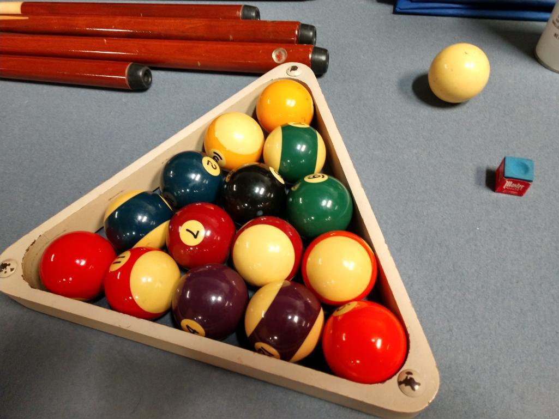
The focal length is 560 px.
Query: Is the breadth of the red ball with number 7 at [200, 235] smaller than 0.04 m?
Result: No.
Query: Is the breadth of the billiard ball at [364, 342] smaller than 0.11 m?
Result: Yes.
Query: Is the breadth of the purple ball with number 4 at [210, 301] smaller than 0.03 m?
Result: No.
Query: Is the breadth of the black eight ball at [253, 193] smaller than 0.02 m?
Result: No.
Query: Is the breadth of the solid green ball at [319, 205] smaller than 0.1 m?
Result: Yes.
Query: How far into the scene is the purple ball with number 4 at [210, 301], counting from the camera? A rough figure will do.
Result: 42 cm from the camera.
